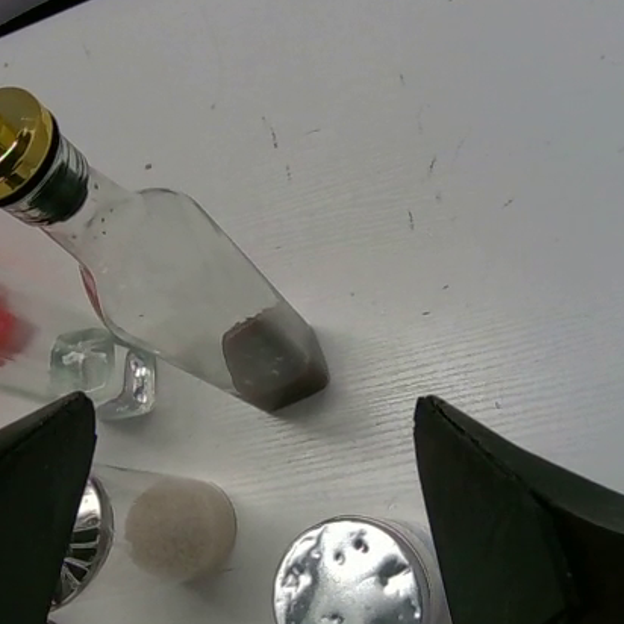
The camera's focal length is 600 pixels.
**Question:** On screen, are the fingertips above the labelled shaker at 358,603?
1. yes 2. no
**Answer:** 1. yes

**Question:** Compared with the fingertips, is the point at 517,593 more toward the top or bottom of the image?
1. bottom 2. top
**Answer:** 1. bottom

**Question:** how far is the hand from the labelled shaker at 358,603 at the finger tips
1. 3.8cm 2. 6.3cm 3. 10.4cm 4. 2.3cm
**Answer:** 3. 10.4cm

